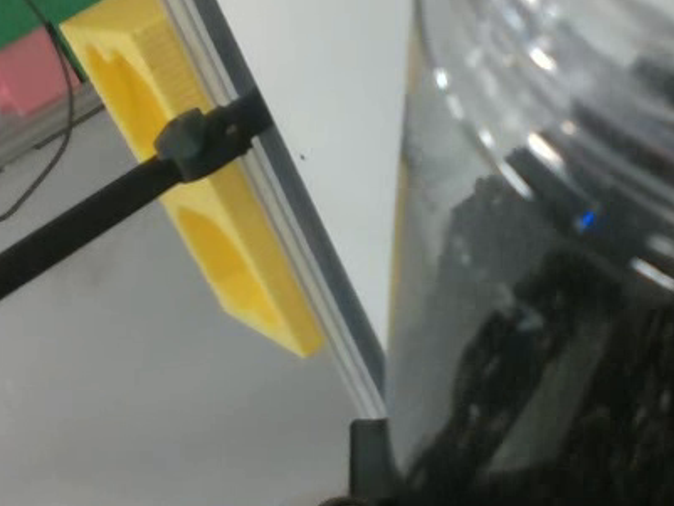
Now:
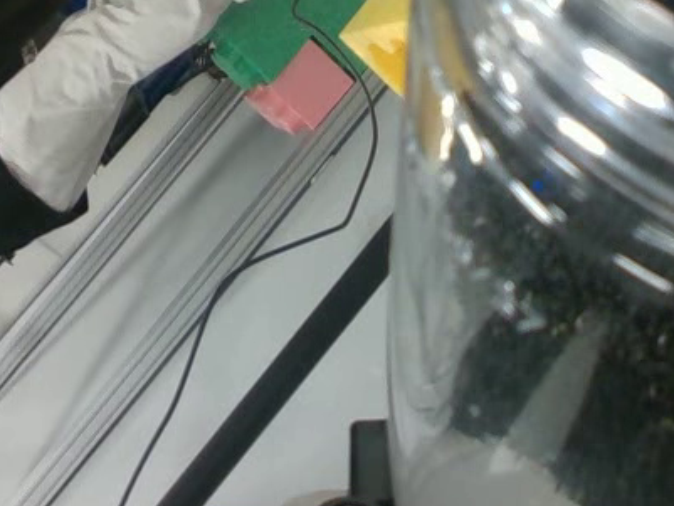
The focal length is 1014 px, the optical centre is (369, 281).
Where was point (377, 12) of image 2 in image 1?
[104, 16]
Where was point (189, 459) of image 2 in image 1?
out of view
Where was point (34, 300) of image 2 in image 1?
out of view
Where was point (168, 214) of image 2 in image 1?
out of view
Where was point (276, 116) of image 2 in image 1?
out of view
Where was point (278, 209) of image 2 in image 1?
out of view
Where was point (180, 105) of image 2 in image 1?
out of view
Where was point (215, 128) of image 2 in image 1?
out of view
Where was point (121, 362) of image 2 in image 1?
out of view
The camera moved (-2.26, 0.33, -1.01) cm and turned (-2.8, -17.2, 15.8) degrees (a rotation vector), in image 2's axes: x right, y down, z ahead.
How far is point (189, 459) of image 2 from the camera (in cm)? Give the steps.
Same point in image 1: out of view, so can't triangulate
Depth ≈ 169.2 cm
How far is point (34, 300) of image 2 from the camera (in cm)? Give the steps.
Same point in image 1: out of view, so can't triangulate
Depth ≈ 288.1 cm
